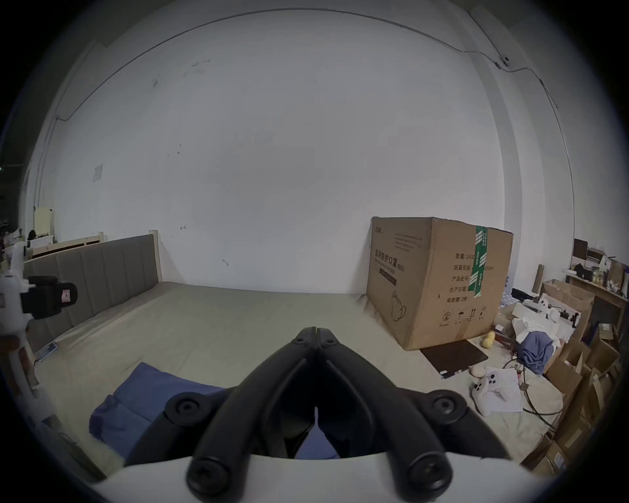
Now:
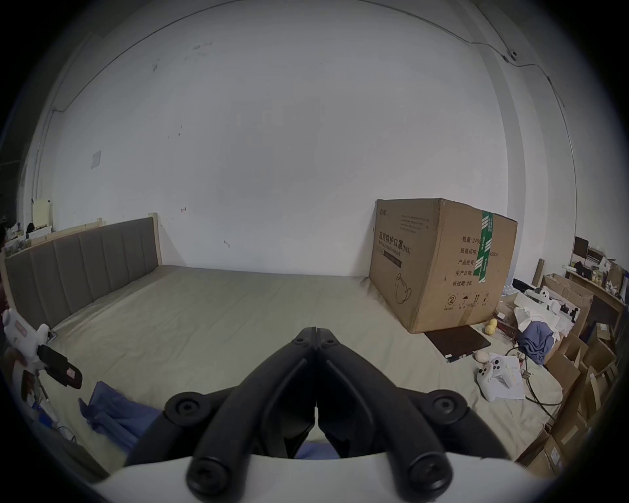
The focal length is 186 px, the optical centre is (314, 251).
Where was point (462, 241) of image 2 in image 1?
[455, 258]
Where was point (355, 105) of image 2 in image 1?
[349, 123]
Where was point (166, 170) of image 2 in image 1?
[166, 188]
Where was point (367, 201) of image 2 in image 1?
[362, 219]
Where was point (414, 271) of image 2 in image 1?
[408, 290]
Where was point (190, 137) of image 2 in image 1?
[189, 156]
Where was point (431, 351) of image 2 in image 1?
[426, 367]
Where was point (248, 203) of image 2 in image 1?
[245, 222]
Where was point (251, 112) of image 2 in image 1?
[247, 132]
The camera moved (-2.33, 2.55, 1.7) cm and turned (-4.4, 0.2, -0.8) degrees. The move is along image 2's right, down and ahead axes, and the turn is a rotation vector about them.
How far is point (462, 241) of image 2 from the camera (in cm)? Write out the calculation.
Match in image 1: (455, 258)
Lens distortion: too large to triangulate
Depth ≈ 50.7 cm
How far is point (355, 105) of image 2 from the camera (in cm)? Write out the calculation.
Match in image 1: (349, 123)
Lens distortion: too large to triangulate
Depth ≈ 90.6 cm
